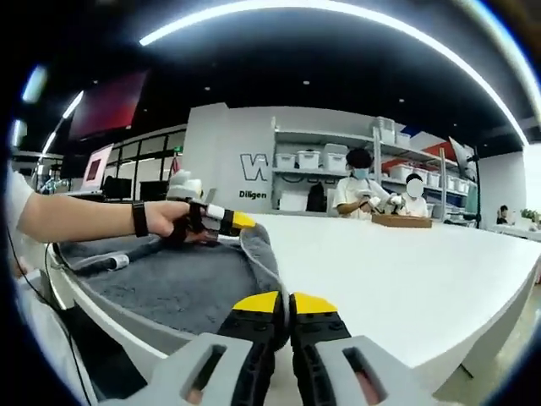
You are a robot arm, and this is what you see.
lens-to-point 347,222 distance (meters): 1.0
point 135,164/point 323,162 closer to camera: point 323,162
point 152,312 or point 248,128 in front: point 152,312
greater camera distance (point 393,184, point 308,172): point 393,184
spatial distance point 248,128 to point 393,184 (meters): 2.7
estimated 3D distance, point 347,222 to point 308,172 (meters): 1.4
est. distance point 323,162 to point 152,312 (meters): 2.5
